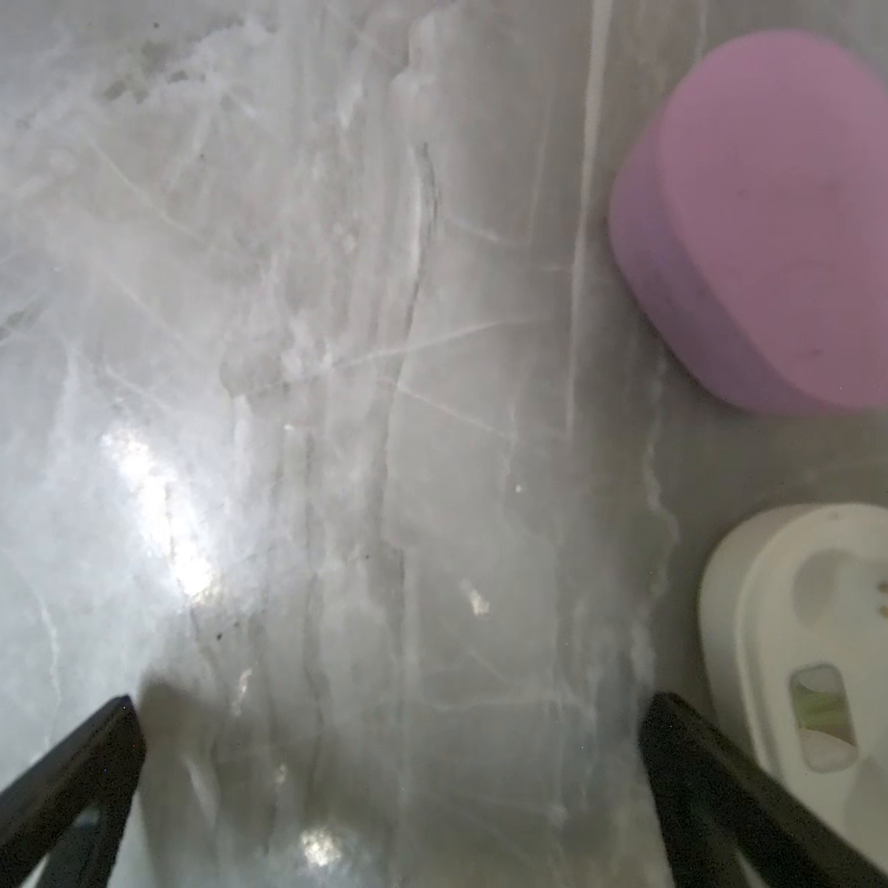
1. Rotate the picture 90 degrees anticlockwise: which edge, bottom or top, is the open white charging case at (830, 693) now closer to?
Top.
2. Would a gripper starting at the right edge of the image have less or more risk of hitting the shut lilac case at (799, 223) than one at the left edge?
More.
